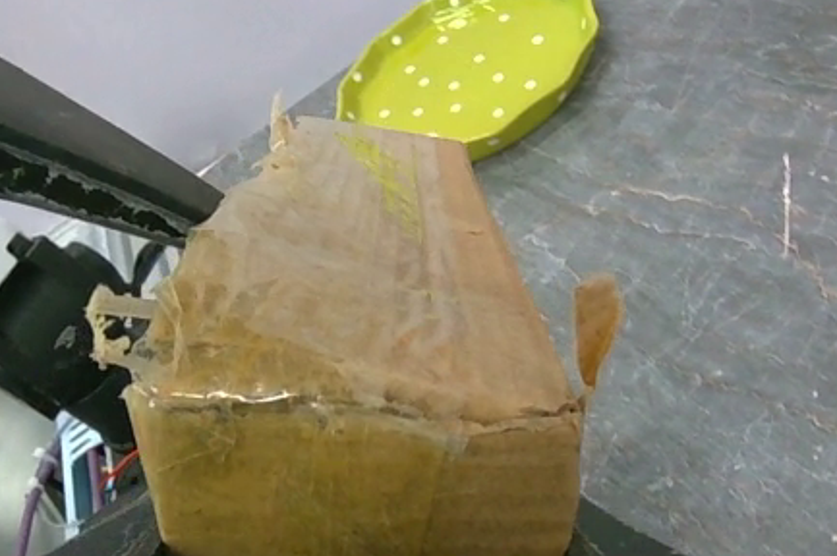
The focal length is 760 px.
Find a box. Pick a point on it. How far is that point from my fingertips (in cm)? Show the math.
Where the fingertips would meet: at (365, 460), depth ≈ 14.9 cm
Box: at (362, 375), depth ≈ 8.5 cm
Ahead = object depth − fingertip depth = 8.5 − 14.9 = -6.4 cm
Right of the fingertips ≈ 0.0 cm
Down from the fingertips ≈ -1.8 cm
Straight-line distance = √(ahead² + right² + down²) = √((-6.4)² + 0.0² + (-1.8)²) = 6.6 cm
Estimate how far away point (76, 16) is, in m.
0.615
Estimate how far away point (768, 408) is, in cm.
32.0
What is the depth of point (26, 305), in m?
0.381
